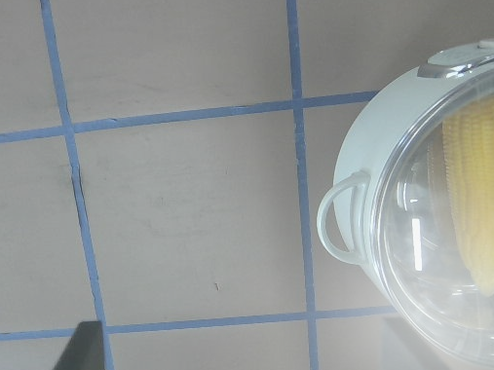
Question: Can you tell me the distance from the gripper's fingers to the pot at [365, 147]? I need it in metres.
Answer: approx 0.256 meters

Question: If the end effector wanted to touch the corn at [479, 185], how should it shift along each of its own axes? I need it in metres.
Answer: 0.217 meters to the right, 0.021 meters up and 0.215 meters forward to get there.

